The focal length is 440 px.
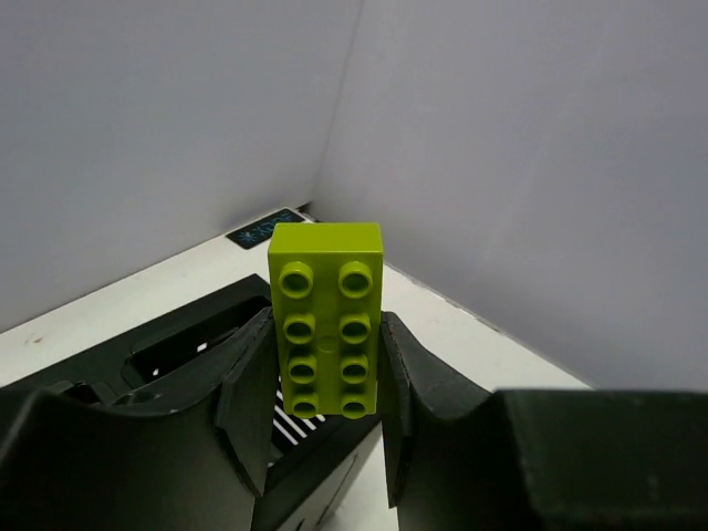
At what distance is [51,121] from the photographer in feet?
0.887

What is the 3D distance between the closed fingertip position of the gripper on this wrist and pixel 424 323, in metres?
0.323

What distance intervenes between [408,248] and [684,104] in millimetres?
311

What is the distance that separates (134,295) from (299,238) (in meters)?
0.308

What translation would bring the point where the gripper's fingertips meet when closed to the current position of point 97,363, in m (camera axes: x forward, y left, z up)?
(0.026, 0.096, -0.021)

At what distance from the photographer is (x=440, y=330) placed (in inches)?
17.90

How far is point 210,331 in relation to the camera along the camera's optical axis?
21.9 centimetres

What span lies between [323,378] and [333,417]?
0.053 m

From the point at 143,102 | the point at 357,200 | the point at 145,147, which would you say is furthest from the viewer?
the point at 357,200

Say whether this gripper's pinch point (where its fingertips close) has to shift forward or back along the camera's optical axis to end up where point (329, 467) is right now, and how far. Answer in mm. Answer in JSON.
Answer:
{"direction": "forward", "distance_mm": 20}

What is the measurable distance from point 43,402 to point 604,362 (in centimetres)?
56.2

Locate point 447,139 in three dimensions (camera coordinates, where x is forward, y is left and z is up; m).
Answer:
(0.487, -0.114, 0.146)

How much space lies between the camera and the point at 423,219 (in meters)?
0.542

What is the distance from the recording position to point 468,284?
1.786 ft

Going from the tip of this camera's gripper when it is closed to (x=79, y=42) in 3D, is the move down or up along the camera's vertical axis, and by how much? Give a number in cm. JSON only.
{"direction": "up", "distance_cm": 15.4}

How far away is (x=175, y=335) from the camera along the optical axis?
0.655 ft

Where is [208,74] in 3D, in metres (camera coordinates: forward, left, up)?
(0.354, 0.113, 0.160)

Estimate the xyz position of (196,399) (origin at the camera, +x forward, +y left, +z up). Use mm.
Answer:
(72, 25, -22)

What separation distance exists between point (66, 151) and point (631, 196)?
479 millimetres

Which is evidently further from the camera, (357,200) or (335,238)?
(357,200)

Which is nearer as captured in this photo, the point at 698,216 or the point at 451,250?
the point at 698,216

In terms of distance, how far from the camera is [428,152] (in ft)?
1.655

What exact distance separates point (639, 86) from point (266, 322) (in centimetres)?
41.8

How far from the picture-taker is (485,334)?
1.538 ft

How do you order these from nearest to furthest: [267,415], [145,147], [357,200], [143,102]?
[267,415]
[143,102]
[145,147]
[357,200]

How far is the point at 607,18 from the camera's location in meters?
0.372

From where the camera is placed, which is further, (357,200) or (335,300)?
(357,200)
